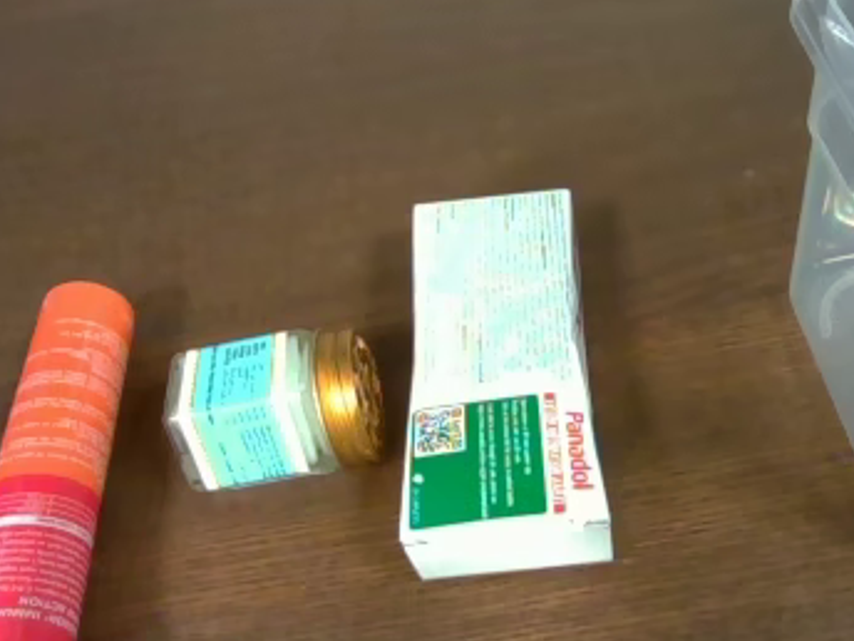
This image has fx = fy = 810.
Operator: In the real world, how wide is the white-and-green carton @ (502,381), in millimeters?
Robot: 48 mm
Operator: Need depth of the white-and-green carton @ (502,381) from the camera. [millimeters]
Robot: 215 mm
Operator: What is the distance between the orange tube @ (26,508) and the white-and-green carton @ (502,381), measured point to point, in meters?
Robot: 0.129 m
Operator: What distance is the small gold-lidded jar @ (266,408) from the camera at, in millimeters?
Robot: 212 mm
